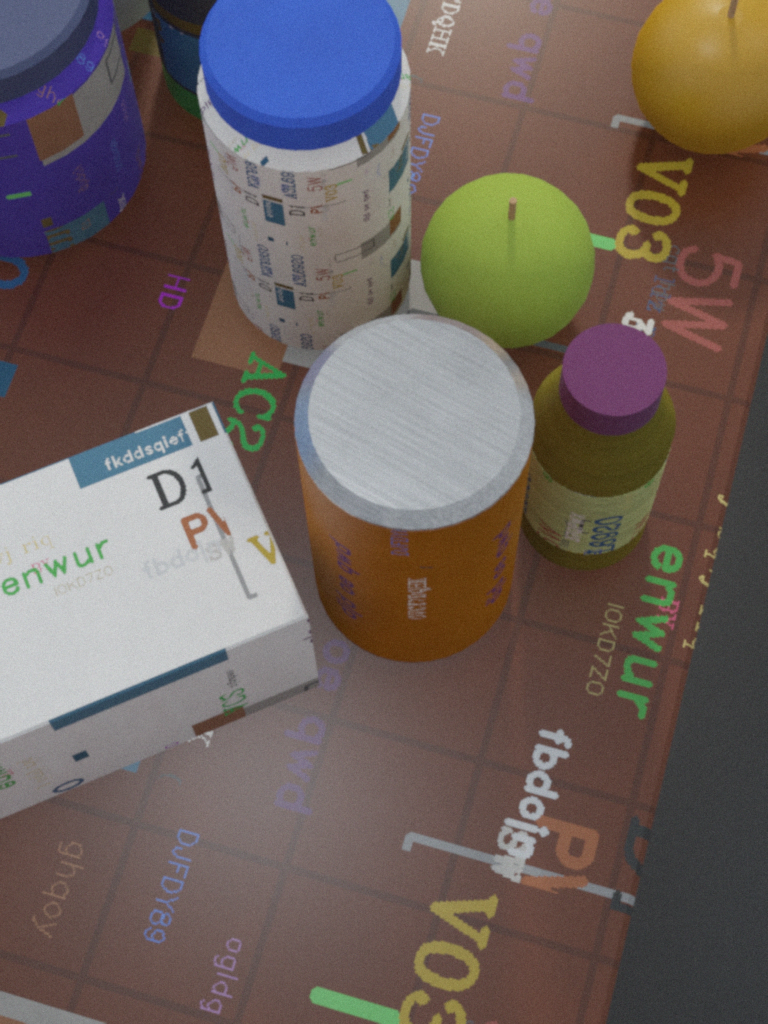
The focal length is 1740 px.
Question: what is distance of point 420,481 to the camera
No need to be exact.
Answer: 47 cm

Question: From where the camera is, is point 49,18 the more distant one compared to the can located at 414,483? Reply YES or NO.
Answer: YES

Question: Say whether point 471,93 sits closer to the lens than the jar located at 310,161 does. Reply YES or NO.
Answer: NO

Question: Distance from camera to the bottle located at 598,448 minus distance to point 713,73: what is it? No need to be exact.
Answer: -9 cm

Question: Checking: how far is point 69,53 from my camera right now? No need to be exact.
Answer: 56 cm

